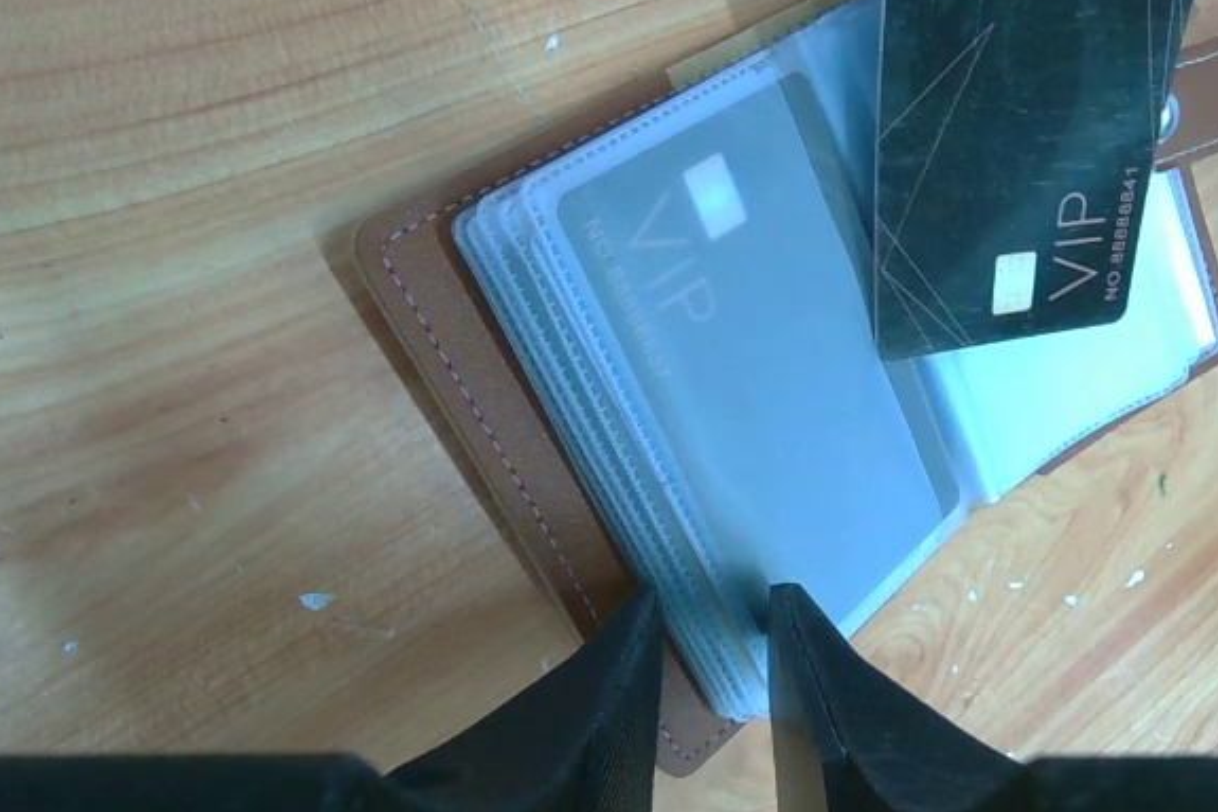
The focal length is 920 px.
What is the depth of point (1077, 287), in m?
0.162
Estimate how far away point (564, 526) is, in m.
0.139
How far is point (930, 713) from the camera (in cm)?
9.2
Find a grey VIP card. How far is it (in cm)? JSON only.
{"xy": [714, 225], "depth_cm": 13.8}
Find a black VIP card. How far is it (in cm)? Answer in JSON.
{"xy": [1026, 49], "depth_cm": 14.4}
